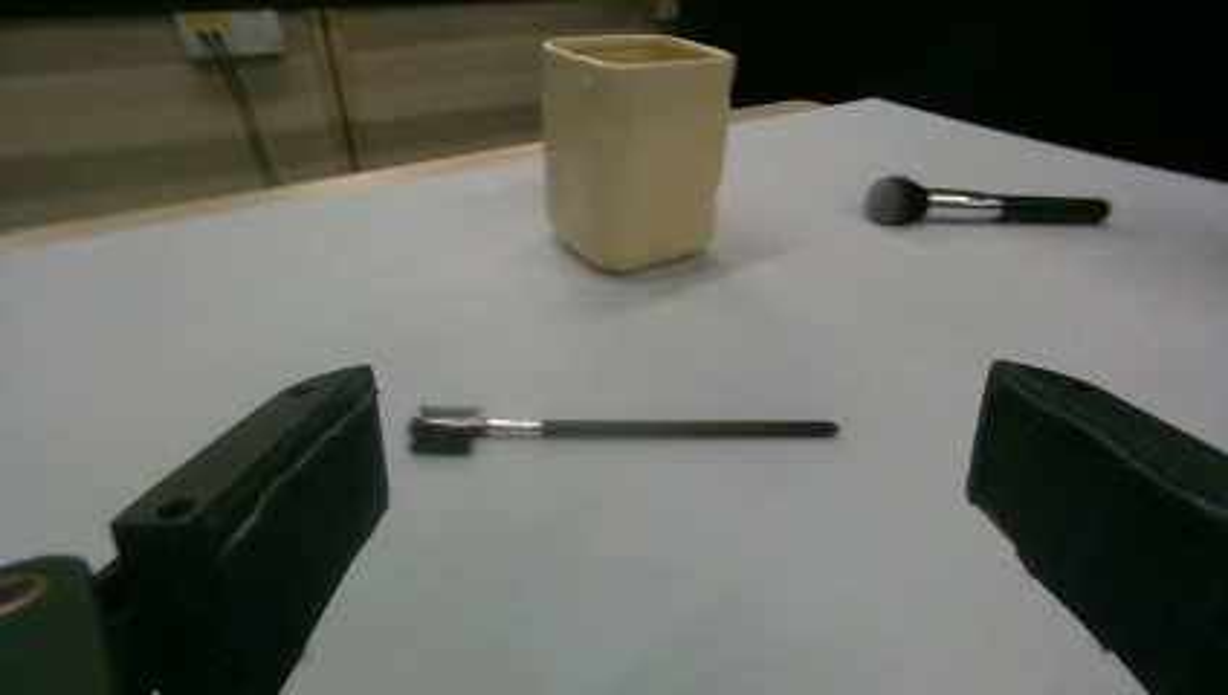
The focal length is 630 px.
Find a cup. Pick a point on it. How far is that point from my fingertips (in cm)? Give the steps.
Where the fingertips would meet: at (668, 389), depth ≈ 11.4 cm
Cup: at (638, 85), depth ≈ 28.6 cm
Ahead = object depth - fingertip depth = 28.6 - 11.4 = 17.2 cm
Right of the fingertips ≈ 0.1 cm
Down from the fingertips ≈ -12.7 cm
Distance = sqrt(ahead^2 + right^2 + down^2) = sqrt(17.2^2 + 0.1^2 + (-12.7)^2) = 21.4 cm
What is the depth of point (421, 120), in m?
1.50
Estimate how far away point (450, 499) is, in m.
0.21
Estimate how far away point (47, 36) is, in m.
1.05
